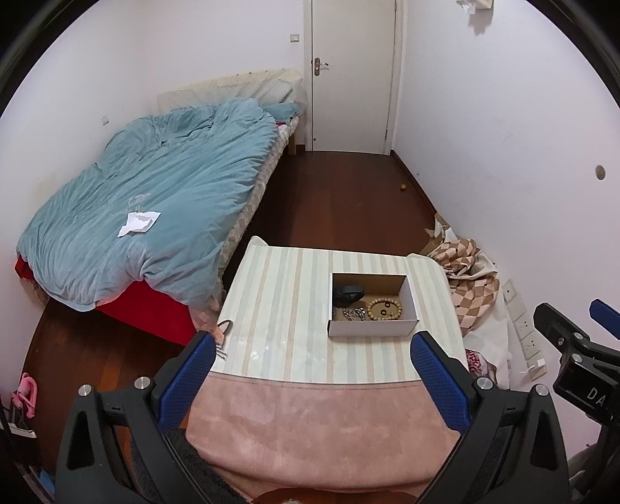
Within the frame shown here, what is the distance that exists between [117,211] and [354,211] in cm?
139.4

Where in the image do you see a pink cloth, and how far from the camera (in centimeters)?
(322,423), 35.9 centimeters

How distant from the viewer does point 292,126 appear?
1.68 meters

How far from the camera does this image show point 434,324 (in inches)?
19.50

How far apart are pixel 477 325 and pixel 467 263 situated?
10.57 inches

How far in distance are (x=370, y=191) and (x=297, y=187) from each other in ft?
1.91

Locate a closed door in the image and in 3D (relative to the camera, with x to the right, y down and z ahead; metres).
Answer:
(353, 74), at (0.402, -1.820, 1.735)

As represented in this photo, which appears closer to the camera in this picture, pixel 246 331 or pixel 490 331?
pixel 246 331

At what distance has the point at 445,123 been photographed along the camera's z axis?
118.0 cm

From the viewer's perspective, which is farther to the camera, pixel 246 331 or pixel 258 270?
pixel 258 270

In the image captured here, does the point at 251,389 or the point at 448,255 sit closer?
the point at 251,389

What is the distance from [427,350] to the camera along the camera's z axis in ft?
0.30

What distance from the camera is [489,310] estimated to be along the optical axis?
0.78 m

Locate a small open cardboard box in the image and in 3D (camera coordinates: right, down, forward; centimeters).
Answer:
(372, 328), at (12.1, 12.9, 44.9)

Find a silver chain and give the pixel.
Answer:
(353, 313)

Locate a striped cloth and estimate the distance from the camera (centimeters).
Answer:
[287,310], 53.1 centimeters

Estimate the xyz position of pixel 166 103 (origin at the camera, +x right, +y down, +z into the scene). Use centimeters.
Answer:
(-157.3, -172.2, 177.5)

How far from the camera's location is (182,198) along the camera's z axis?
58.0 cm

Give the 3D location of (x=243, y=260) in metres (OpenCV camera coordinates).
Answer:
(-0.190, -0.008, 0.641)

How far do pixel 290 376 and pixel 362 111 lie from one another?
2452mm

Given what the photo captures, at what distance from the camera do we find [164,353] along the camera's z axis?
86.3cm

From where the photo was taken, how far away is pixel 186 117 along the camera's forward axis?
57.30 inches

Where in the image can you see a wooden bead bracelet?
(384,309)
